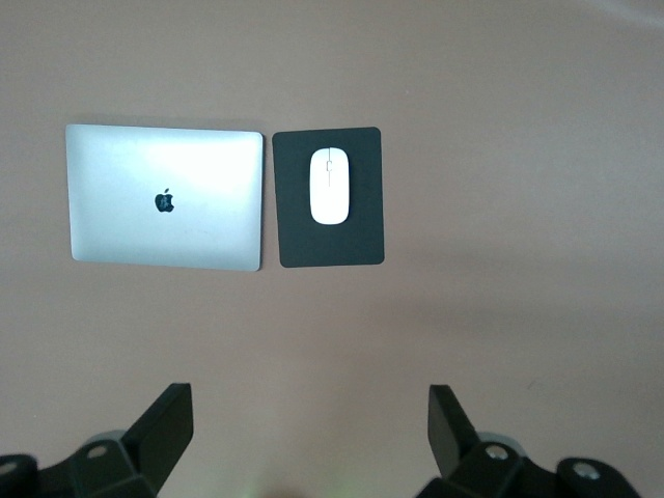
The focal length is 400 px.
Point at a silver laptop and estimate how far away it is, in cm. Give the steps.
Location: (162, 196)
Edge pixels: (69, 193), (260, 201)
Size in the image = sqrt((260 - 69)^2 + (201 - 193)^2) = 191 px
Actual size: about 30.3 cm
Depth = focal length * actual size / size in the image = 400 * 30.3 / 191 = 63.5 cm
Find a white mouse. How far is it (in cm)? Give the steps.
Location: (328, 173)
Edge pixels: (329, 148), (329, 224)
Size in the image = 224 - 148 = 76 px
Actual size: about 11.3 cm
Depth = focal length * actual size / size in the image = 400 * 11.3 / 76 = 59.5 cm
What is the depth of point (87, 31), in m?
0.591
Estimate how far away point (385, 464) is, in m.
0.681
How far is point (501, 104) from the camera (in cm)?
59.1
